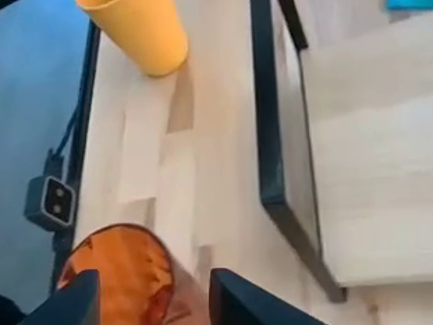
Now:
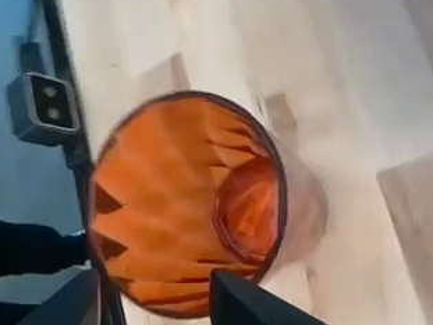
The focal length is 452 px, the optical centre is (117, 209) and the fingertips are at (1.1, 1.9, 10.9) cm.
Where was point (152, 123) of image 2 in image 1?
[115, 237]
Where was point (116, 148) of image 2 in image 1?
[89, 246]
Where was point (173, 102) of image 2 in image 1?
[130, 229]
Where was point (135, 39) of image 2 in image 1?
[128, 179]
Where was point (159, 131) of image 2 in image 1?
[119, 244]
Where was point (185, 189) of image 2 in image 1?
[129, 288]
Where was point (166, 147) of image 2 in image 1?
[122, 256]
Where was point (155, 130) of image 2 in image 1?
[117, 243]
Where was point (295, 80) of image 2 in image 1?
[220, 241]
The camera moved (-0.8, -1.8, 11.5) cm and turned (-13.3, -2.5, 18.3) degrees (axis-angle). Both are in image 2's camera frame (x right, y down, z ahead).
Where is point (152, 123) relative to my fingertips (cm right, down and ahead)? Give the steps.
Same point in image 1: (115, 237)
Lens distortion: small
Corrected for the turn = (115, 237) rotated by (13.3, 2.5, -18.3) degrees = (127, 129)
Shift in x = 127 - 152 = -25 px
Pixels from centre = 127 - 117 = 10 px
Depth = (focal length × move right - pixels from centre × move ahead) / shift = (452 × (-0.8) - 10 × 11.5) / (-25) = (-361.6 - 115) / (-25) = -476.6 / (-25) = 19.1 cm
Right of the camera = (x - centre x) × depth / focal length = (152 - 117) × 19.1 / 452 = 1.5 cm
Down from the camera = (y - centre y) × depth / focal length = (123 - 209) × 19.1 / 452 = -3.6 cm
Offset = (right, down, depth) - fingertips = (1.5, -3.6, 19.1) - (1.1, 1.9, 10.9) = (0.4, -5.5, 8.2) cm
If I closed now, would that point be between the fingertips? no
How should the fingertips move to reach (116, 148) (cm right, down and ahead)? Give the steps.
Same point in image 1: (89, 246)
Lens distortion: small, but the parallax is too slight for a reliable depth
Estimated depth ≈ 19.6 cm
Right of the camera = (x - centre x) × depth / focal length = (116 - 117) × 19.6 / 452 = 0.0 cm
Down from the camera = (y - centre y) × depth / focal length = (148 - 209) × 19.6 / 452 = -2.6 cm
Offset = (right, down, depth) - fingertips = (0.0, -2.6, 19.6) - (1.1, 1.9, 10.9) = (-1.1, -4.5, 8.7) cm
If I closed now, would that point be between the fingertips? no
